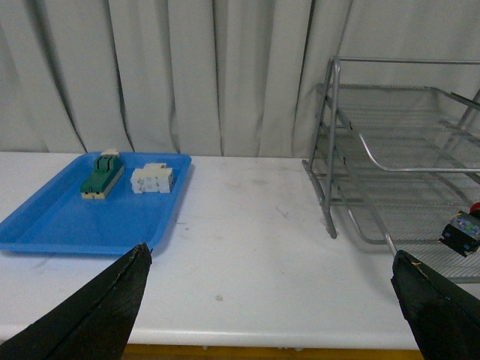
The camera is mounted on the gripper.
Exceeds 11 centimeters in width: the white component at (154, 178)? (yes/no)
no
